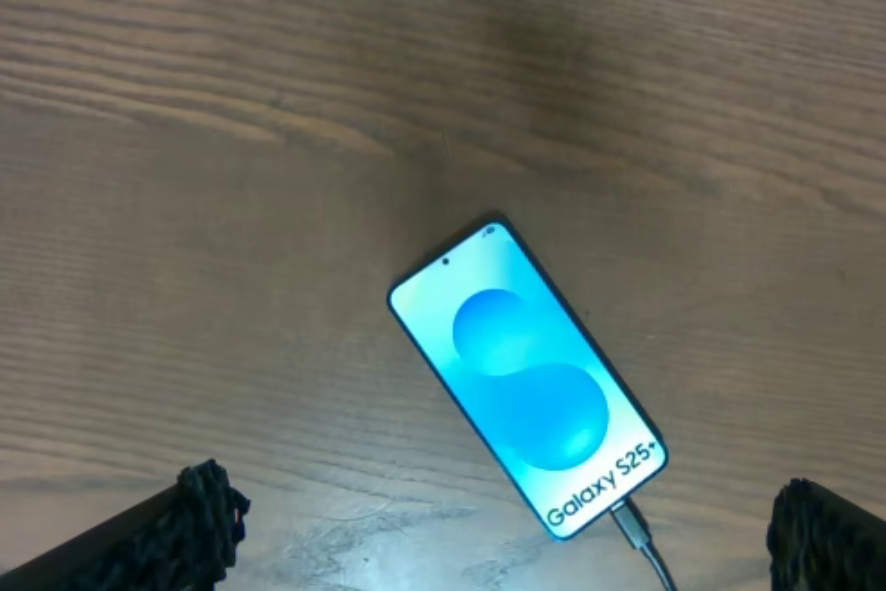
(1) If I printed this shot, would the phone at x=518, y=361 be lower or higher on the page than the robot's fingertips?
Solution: Higher.
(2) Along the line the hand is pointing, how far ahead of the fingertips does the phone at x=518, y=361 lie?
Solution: 0.186 m.
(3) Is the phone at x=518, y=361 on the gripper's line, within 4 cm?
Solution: No.
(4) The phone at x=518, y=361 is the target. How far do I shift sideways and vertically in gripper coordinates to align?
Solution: Right 0.007 m, down 0.084 m.
